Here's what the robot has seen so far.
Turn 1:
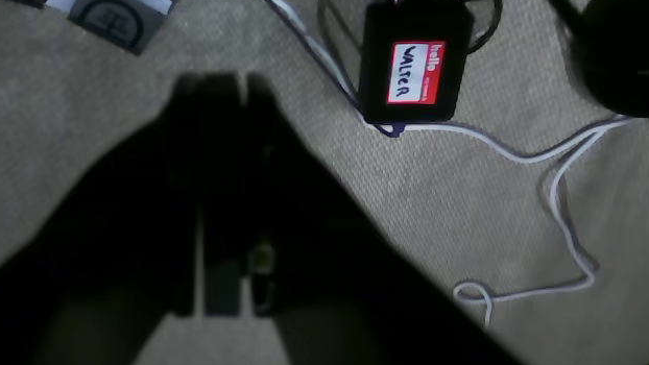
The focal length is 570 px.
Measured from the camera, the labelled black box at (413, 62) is 59 cm away.
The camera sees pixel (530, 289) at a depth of 105 cm.
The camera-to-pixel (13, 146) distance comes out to 70 cm.
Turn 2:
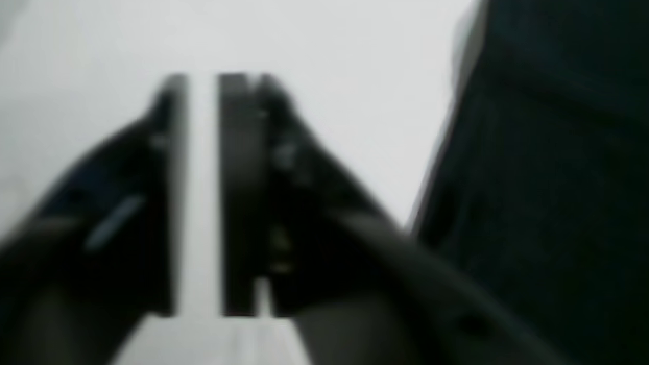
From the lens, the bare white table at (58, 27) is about 25 cm away.
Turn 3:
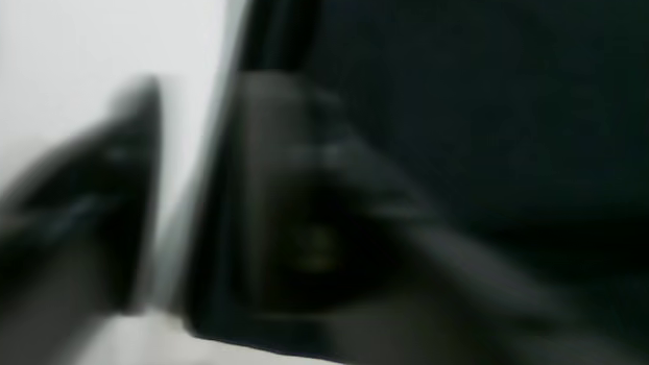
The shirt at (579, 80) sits 20 cm from the camera.
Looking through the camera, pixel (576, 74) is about 20 cm away.
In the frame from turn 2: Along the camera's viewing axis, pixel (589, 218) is 26 cm out.
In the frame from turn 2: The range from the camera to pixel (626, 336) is 26 cm.
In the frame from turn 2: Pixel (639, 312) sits 26 cm from the camera.
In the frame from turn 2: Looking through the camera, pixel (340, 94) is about 26 cm away.
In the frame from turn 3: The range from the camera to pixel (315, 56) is 17 cm.
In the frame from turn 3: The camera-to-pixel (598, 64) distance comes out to 20 cm.
